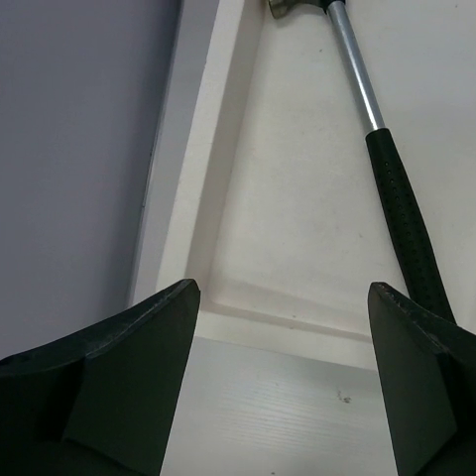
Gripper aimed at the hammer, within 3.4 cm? No
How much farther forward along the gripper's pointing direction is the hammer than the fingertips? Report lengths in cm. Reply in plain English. The hammer: 6.7 cm.
